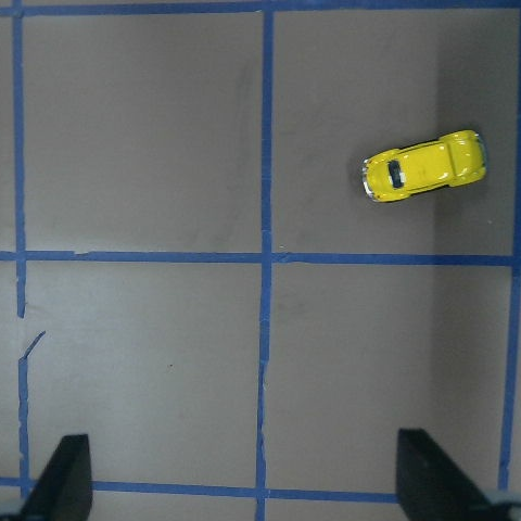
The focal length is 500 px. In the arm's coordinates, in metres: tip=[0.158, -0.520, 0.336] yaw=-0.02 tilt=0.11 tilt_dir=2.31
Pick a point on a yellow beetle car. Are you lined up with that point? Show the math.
Yellow beetle car: at (397, 174)
Going straight down, the gripper lands at: (242, 312)
Offset right in the image ≈ 0.142 m
Offset up in the image ≈ 0.129 m
Image right, in the arm's axes = (cos(yaw), sin(yaw)) = (cos(-0.02), sin(-0.02)) = (1.000, -0.020)
Image up, in the arm's axes = (-sin(yaw), cos(yaw)) = (0.020, 1.000)
Move = offset right × image right + offset up × image up = 0.142 × (1.000, -0.020) + 0.129 × (0.020, 1.000) = (0.145, 0.126) m
Goal = tip + move = (0.158, -0.520) + (0.145, 0.126) = (0.303, -0.394) m
Length of the move = √(0.145² + 0.126²) = 0.192 m
Lined up (within 0.02 m)? 0.192 ≥ 0.02, so no
